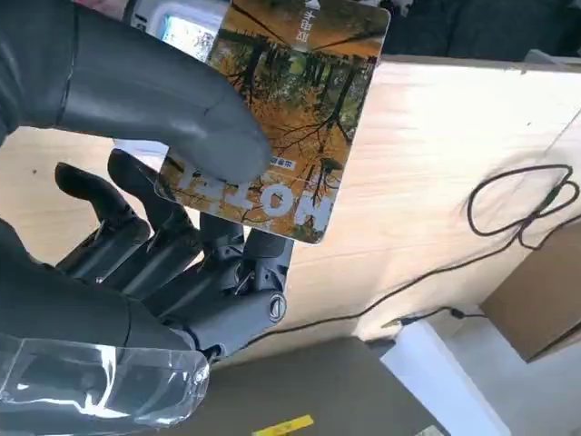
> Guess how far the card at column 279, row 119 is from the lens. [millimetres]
127 mm
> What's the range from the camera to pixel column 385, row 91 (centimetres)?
29 cm
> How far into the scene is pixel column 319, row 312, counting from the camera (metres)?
0.51 m
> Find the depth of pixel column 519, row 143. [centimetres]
41 cm
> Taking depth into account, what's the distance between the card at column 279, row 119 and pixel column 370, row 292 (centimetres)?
44 cm
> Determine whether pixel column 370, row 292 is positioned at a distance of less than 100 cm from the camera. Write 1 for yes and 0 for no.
1
